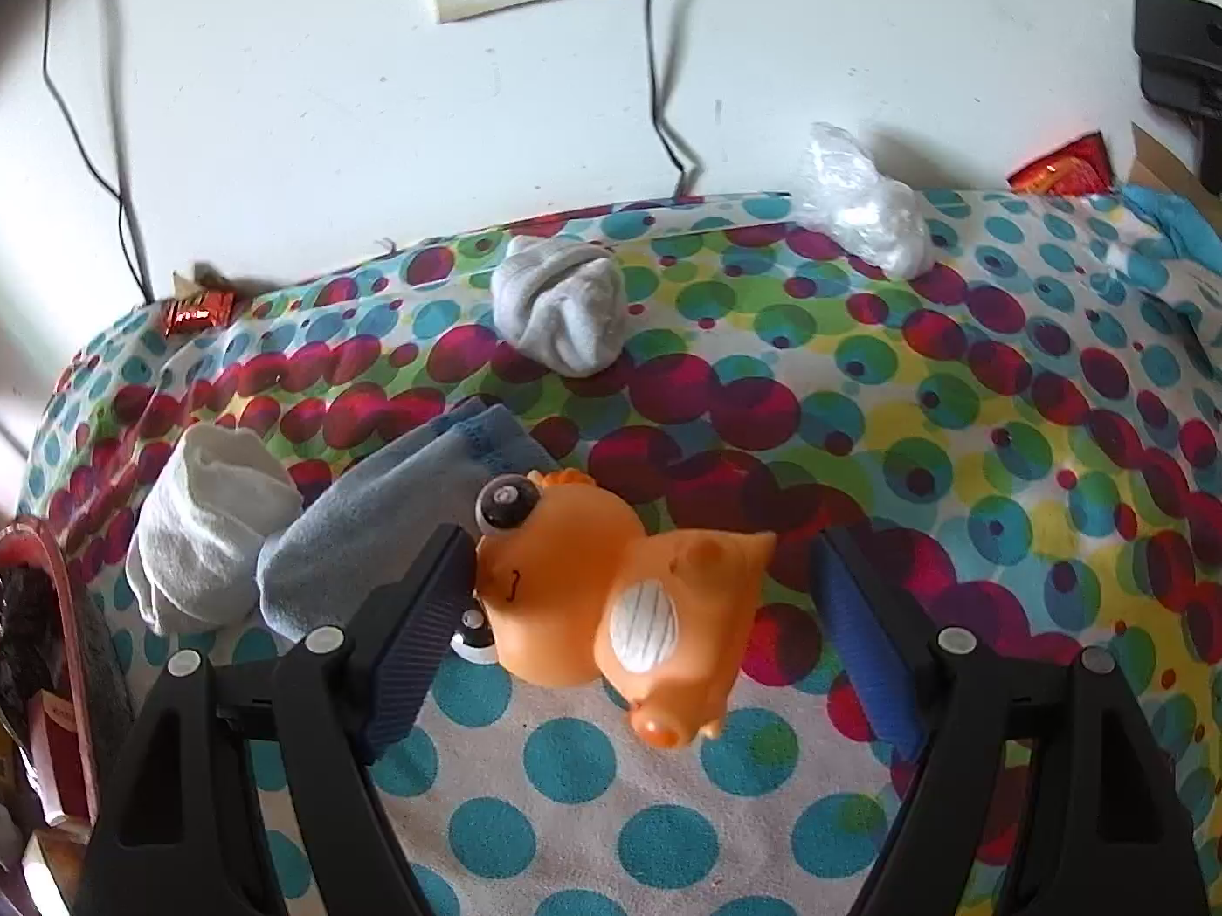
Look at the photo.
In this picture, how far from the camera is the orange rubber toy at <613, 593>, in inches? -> 4 inches.
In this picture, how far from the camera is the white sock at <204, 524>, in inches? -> 5 inches.
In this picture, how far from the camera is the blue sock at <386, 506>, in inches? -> 5 inches.
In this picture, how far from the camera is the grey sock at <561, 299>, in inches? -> 7 inches.
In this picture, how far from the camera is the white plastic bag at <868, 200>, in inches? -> 8 inches.
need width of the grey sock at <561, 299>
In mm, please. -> 49 millimeters.
